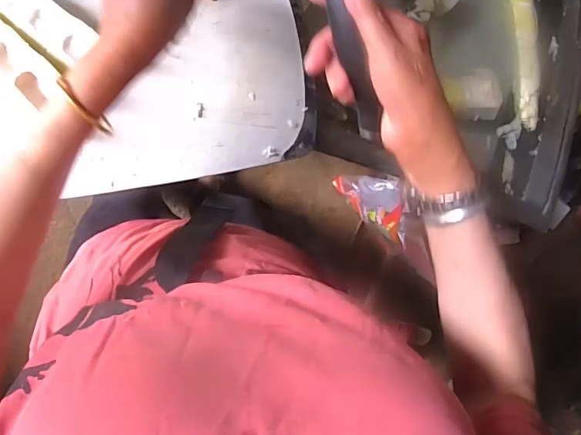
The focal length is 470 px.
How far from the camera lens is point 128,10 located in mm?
295

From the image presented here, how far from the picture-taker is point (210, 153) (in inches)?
19.60

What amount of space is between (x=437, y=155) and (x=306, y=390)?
0.598 ft

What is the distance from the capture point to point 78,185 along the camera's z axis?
0.45m

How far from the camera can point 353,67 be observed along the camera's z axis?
32.0 cm

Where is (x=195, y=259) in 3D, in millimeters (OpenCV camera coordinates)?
(-71, 32, 347)

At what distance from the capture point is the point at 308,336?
24.9cm

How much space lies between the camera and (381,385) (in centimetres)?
21.8

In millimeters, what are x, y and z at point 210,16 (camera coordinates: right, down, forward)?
(-77, -219, 476)

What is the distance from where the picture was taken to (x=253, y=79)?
50.1 centimetres

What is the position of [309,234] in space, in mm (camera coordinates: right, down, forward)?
(61, 52, 1486)

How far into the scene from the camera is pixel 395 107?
31.2 centimetres

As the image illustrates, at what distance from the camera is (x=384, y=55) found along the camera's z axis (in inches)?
11.69
